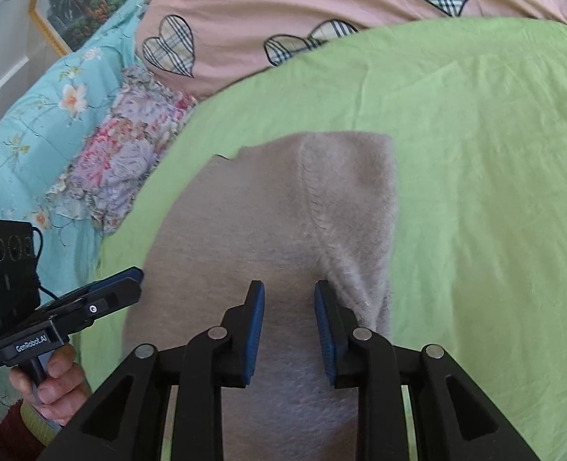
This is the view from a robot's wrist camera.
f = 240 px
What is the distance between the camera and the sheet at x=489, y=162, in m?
Looks like 0.153 metres.
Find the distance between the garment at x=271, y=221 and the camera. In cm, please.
It's 16.6 centimetres away.
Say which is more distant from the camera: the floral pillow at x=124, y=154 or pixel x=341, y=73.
The floral pillow at x=124, y=154 is the more distant one.
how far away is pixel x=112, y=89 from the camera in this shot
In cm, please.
Roughly 47.9 centimetres.
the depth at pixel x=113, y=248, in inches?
It's 17.6 inches away.
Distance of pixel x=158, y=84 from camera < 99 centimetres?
Yep
